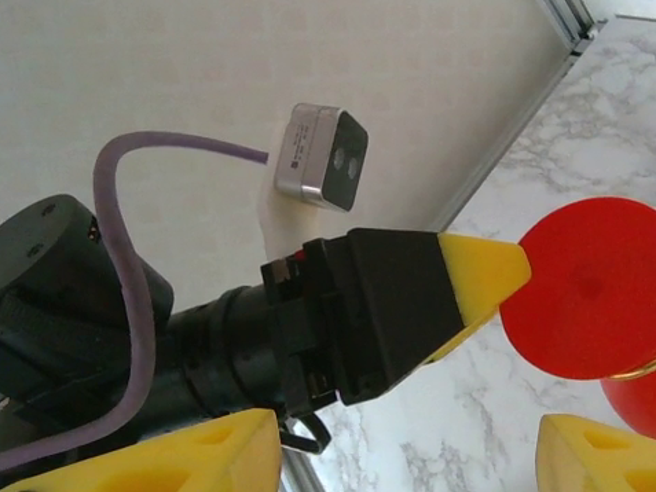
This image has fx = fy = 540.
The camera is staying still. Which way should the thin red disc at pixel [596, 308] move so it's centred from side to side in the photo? left
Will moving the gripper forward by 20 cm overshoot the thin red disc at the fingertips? Yes
